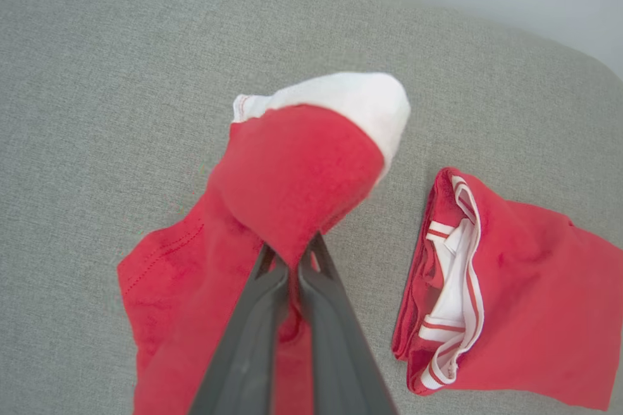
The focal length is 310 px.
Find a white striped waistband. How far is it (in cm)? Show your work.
Location: (472, 297)
Edges: (446, 384), (462, 177)
Size in pixels = √((462 - 446)² + (384 - 177)²) = 208 px
Real size ≈ 14.2 cm
Distance from the camera = focal length × real size / size in pixels = 310 × 14.2 / 208 = 21.2 cm
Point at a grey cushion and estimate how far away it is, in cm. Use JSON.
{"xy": [59, 130], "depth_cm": 23.6}
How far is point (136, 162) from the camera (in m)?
0.240
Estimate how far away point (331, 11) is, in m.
0.301
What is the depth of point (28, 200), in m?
0.227
